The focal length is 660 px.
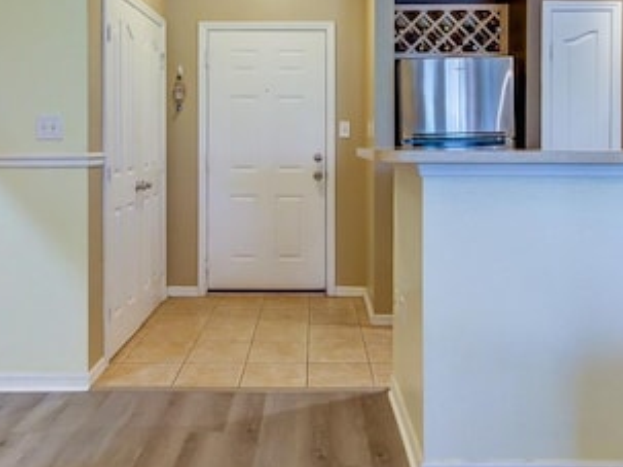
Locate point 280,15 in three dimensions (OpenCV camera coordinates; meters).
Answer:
(-0.23, -1.59, 4.68)

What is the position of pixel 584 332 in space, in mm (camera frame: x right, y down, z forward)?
(908, 318, 2286)

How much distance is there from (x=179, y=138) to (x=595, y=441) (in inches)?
135

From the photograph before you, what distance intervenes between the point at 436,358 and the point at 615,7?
294 cm

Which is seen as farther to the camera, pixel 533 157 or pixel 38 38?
pixel 38 38

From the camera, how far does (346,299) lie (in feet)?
16.2

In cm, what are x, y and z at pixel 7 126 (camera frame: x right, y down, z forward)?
(-140, -50, 299)

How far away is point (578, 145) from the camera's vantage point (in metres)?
4.19

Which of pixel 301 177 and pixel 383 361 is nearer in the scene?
pixel 383 361

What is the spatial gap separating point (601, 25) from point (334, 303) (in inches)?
100

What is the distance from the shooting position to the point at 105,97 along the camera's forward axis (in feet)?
10.7

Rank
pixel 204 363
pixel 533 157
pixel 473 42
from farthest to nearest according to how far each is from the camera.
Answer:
pixel 473 42
pixel 204 363
pixel 533 157

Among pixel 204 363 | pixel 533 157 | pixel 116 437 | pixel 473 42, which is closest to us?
pixel 533 157

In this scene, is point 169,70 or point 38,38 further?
point 169,70

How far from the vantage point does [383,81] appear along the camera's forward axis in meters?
3.99

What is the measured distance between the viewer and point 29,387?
10.3 ft

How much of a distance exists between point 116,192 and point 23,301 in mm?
762

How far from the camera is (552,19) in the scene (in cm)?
406

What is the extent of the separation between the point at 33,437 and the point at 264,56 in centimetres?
302

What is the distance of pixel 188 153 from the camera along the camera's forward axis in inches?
191

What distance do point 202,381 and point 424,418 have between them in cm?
131

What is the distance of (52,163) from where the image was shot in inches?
119

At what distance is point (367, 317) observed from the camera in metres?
4.41
